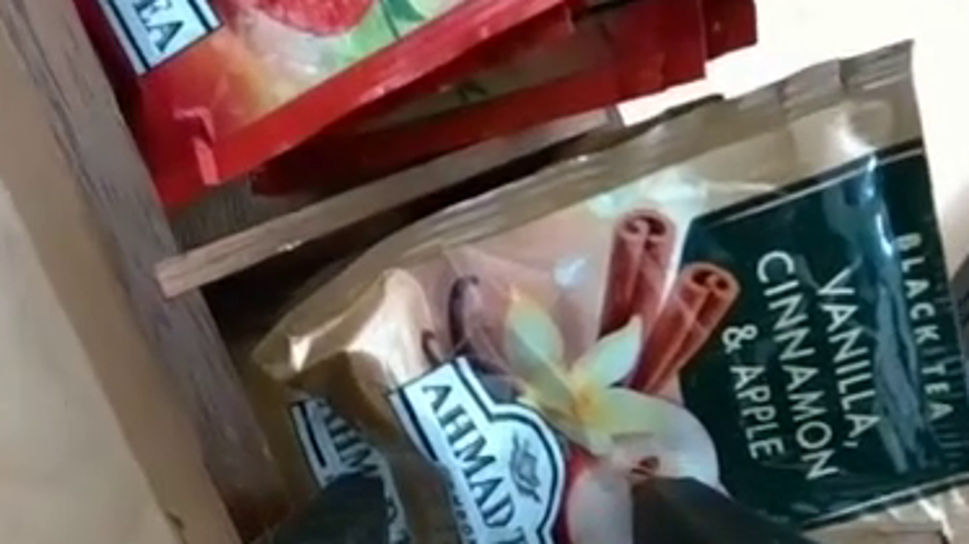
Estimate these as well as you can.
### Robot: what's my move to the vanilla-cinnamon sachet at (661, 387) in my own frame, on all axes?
0.017 m right, 0.016 m up and 0.003 m back, gripper frame.

